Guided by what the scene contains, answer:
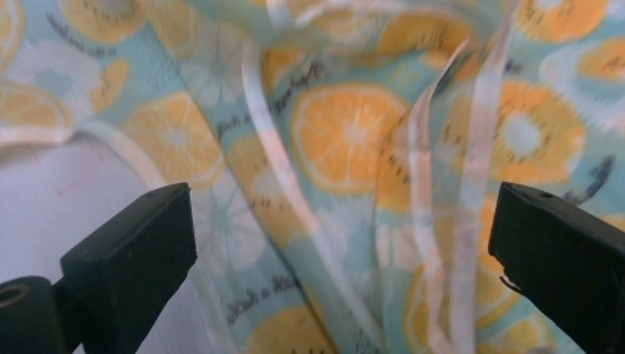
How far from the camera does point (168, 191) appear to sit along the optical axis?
0.278 feet

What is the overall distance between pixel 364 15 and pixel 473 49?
0.167ft

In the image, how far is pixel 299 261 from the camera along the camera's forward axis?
115 mm

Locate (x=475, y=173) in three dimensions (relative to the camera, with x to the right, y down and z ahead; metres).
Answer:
(0.062, -0.001, 0.121)

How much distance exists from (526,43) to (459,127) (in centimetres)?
5.2

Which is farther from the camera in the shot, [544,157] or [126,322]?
[544,157]

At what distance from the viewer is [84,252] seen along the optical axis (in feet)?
0.19

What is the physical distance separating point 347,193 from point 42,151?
13.9 cm

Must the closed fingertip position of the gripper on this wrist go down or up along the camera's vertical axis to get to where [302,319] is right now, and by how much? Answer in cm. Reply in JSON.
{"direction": "down", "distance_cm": 4.2}

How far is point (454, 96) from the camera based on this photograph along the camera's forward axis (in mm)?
132

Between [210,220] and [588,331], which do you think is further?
[210,220]

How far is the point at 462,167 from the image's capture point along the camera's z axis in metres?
0.12

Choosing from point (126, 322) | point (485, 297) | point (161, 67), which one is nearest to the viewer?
point (126, 322)

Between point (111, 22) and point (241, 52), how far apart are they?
7.6 cm

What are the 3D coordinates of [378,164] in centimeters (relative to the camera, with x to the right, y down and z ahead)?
(2.6, -0.5, 12.6)

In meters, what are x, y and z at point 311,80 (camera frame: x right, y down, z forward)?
(0.000, -0.042, 0.141)

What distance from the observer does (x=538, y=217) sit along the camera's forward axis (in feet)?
0.24

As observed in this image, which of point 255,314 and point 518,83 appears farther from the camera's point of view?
point 518,83

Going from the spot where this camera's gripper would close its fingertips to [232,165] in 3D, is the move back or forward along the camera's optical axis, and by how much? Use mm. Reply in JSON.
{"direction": "forward", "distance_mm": 19}

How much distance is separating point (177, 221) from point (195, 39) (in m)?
0.11

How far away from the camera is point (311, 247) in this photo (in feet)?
0.38

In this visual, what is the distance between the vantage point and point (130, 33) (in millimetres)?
162

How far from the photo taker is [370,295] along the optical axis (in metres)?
0.11

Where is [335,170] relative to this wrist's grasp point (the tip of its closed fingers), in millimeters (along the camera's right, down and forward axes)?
(0, -9, 14)

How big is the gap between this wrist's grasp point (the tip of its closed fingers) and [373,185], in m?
0.02

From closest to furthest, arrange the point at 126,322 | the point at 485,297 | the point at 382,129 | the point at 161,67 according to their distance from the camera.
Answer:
the point at 126,322 → the point at 485,297 → the point at 382,129 → the point at 161,67

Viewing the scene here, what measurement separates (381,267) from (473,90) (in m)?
0.08
